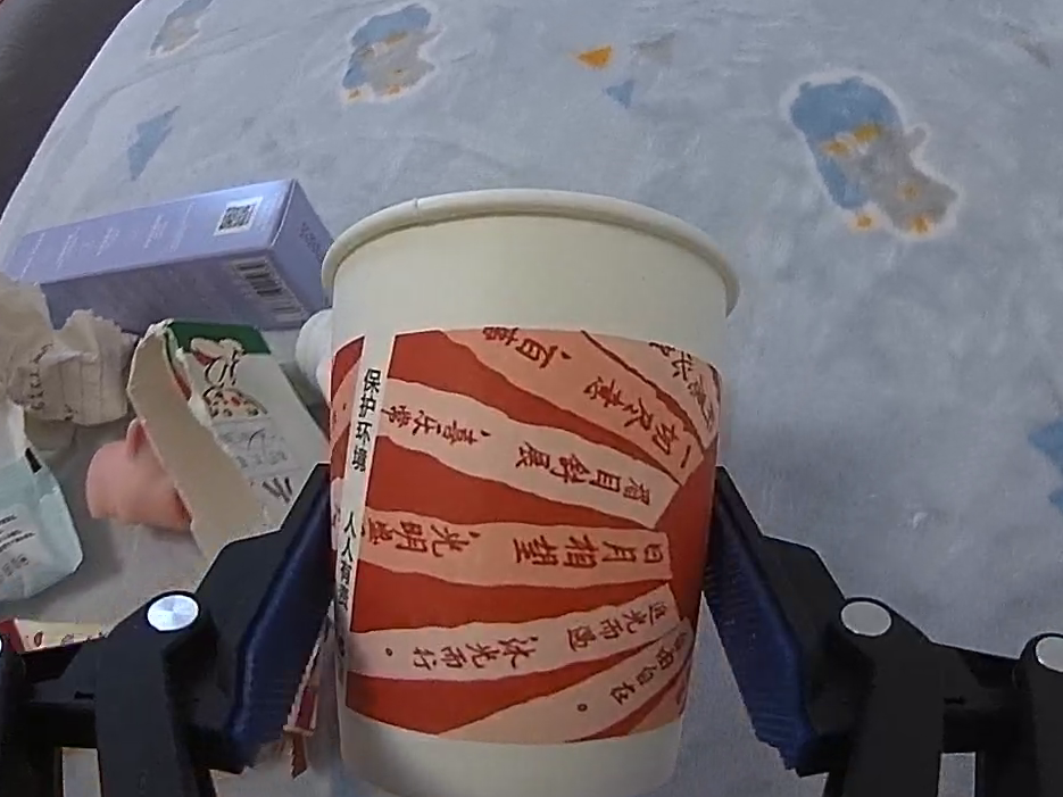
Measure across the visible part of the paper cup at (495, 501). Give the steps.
True span ≈ 5.3 cm
Edge pixels: (332, 501), (711, 501)
Span in pixels = 711 − 332 = 379 px
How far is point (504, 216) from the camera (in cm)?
9.2
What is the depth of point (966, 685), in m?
0.062
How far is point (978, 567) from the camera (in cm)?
14.4
